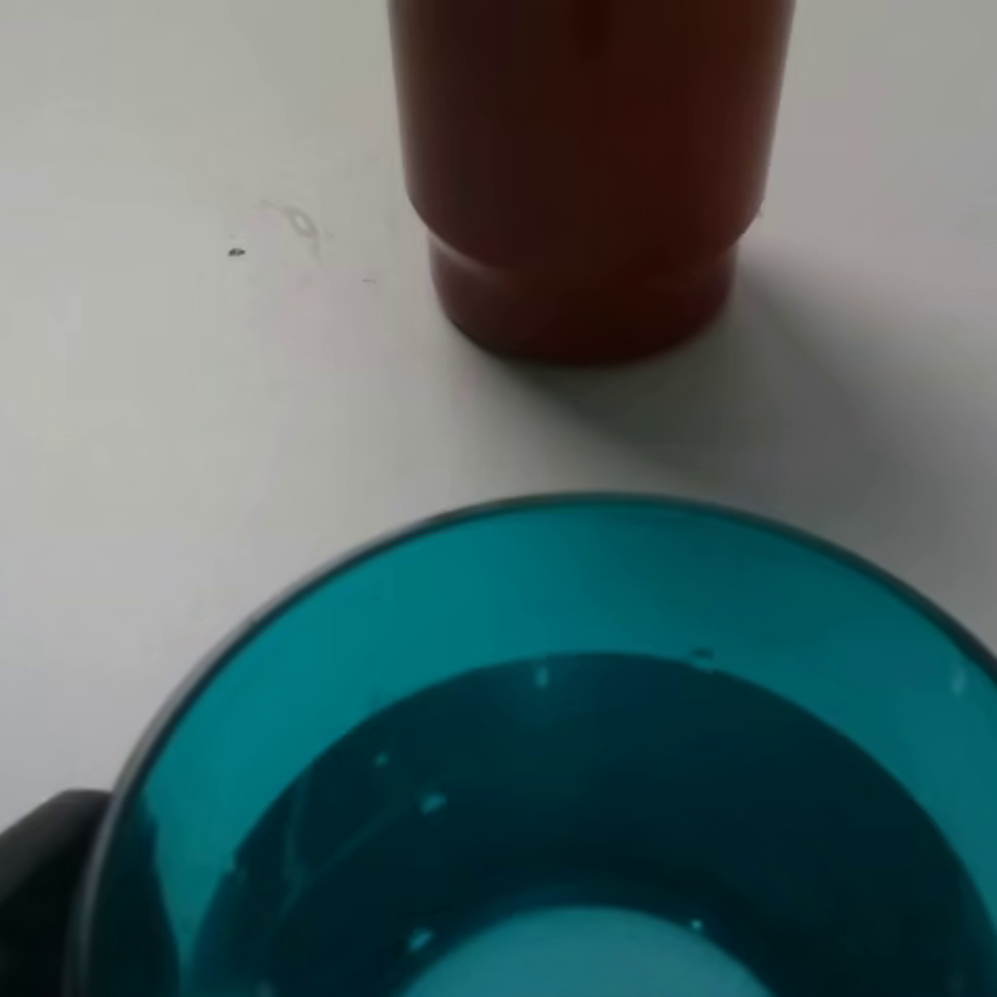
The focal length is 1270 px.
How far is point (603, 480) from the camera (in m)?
0.250
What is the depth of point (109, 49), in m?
0.356
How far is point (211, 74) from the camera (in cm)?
34.8
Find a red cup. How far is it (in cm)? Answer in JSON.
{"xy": [587, 136], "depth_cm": 22.4}
